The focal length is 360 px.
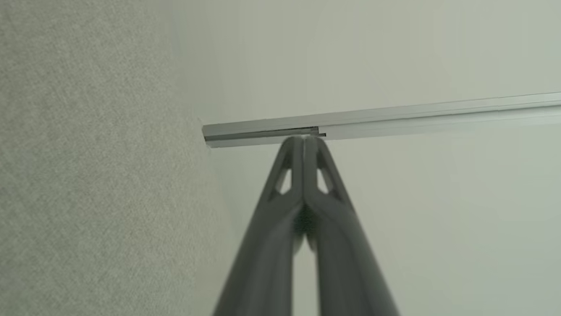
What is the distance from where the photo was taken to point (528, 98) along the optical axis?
647 millimetres

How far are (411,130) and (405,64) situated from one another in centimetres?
15.0

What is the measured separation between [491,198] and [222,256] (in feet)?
2.110

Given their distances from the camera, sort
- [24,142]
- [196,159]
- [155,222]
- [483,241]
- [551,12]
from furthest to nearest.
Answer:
[483,241], [551,12], [196,159], [155,222], [24,142]

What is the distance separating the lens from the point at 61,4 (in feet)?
0.711

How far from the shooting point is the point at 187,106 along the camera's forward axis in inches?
15.63

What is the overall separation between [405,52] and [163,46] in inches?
18.21

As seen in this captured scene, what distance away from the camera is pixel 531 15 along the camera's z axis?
0.573m

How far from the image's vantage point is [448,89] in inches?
26.21

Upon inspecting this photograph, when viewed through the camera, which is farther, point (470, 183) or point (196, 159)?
point (470, 183)

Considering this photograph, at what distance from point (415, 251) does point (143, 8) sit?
32.56 inches

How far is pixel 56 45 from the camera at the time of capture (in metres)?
0.212

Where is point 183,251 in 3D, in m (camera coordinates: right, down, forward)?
(-0.090, 0.087, 0.353)

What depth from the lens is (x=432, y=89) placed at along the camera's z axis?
670 millimetres

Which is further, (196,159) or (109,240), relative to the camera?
(196,159)

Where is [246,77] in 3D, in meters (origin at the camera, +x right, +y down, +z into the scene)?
(-0.067, -0.162, 0.709)

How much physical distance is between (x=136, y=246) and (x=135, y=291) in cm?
3.1

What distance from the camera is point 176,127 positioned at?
1.185 feet

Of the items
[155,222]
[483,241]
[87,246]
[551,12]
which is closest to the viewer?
[87,246]

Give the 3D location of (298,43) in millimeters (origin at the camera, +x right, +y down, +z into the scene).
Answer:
(35, -218, 659)

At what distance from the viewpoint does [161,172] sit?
0.324 meters

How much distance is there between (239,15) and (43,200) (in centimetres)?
53.3
